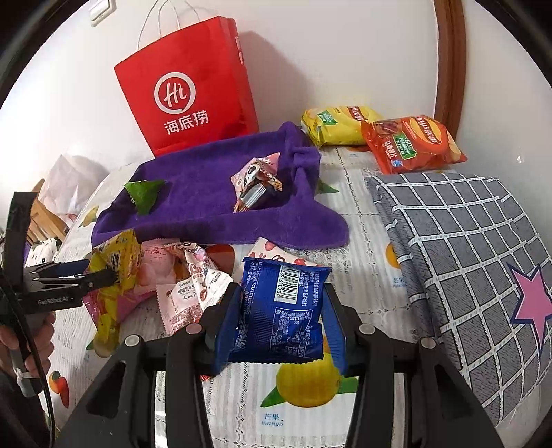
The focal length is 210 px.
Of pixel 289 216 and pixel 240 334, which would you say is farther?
pixel 289 216

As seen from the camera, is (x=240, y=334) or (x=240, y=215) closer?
(x=240, y=334)

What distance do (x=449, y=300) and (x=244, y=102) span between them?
1.357ft

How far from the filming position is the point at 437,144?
0.848 ft

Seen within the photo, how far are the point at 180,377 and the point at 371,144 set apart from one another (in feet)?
1.163

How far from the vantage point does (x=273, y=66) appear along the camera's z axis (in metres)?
0.343

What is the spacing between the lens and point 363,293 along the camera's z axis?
182 millimetres

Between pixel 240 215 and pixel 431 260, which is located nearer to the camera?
pixel 431 260

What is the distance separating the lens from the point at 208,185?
0.318 m

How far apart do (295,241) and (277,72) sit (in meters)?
0.378

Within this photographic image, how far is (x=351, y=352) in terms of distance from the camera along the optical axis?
0.219 feet

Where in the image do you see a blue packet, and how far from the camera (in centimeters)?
(281,310), 10.7 centimeters

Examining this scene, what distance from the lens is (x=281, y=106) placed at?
41.6cm

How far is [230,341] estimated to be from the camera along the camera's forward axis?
0.269ft

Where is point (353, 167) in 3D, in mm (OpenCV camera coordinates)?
(113, -106, 309)

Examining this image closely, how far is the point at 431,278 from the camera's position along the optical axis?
0.473ft

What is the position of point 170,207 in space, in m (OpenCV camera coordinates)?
(-0.173, -0.042, 0.299)

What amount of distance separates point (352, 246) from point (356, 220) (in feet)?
0.126
